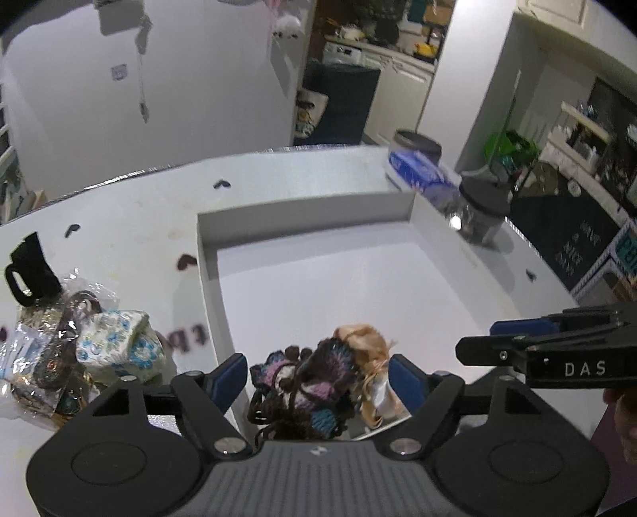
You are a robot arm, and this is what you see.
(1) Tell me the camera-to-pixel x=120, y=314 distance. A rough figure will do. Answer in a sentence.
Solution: Relative to the camera, pixel x=120, y=314 sits at a depth of 22 centimetres.
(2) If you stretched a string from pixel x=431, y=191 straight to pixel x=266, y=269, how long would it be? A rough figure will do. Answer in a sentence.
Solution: The estimated distance from pixel x=266, y=269 to pixel x=431, y=191 is 30 centimetres.
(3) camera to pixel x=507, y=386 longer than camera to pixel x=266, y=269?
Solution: nope
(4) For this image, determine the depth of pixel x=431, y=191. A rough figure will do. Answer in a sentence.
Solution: In camera coordinates, pixel x=431, y=191 has a depth of 45 centimetres.
